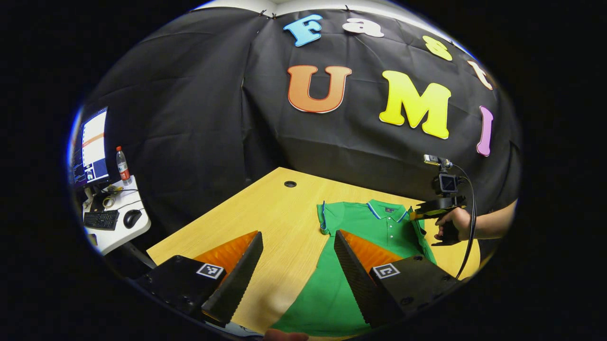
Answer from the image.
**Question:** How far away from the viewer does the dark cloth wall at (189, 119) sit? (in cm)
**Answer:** 46.2 cm.

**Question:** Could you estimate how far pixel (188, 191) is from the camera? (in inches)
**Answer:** 22.1 in.

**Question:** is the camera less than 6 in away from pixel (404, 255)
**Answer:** No.

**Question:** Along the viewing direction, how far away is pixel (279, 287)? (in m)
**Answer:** 0.205 m.

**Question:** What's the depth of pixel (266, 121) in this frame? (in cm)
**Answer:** 68.6 cm.

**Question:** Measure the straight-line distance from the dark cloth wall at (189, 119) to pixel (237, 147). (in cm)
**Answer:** 30.3 cm.

